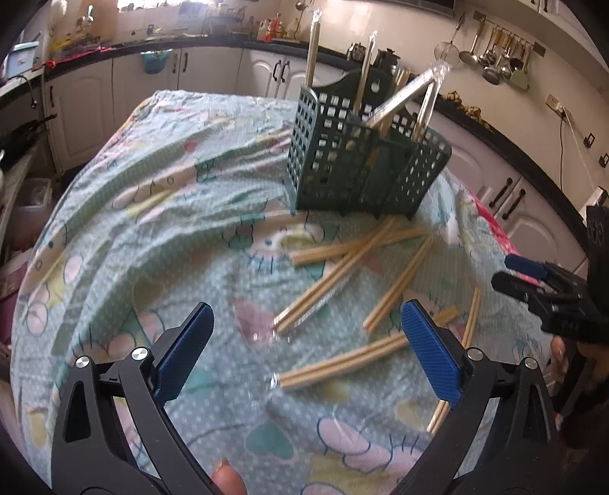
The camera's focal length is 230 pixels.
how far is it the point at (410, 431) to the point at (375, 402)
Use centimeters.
4.0 cm.
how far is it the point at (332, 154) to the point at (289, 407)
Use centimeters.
20.4 cm.
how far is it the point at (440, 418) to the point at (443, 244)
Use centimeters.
22.5 cm.
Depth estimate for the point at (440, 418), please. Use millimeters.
120 mm.
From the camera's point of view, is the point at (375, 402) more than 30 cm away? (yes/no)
No.
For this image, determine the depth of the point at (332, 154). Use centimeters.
20.4 cm.
